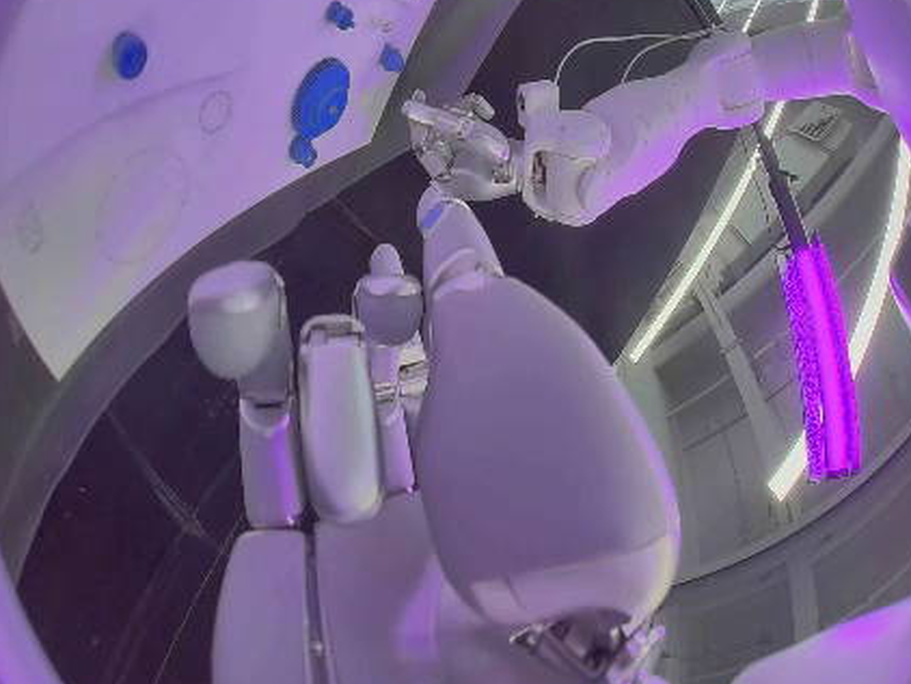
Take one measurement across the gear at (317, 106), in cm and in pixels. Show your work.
Real span ≈ 6.1 cm
Endpoints: (301, 139), (340, 62)
Span in the image = √((340 − 301)² + (139 − 62)²) = 86 px
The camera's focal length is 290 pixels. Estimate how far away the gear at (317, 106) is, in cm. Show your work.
Depth = focal length × real span / span in the image = 290 × 6.1 / 86 = 20.6 cm
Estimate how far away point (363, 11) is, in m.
0.185
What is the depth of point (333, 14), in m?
0.154
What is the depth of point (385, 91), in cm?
32.3
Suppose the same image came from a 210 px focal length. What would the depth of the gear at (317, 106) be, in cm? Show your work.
Depth = focal length × real span / span in the image = 210 × 6.1 / 86 = 14.9 cm
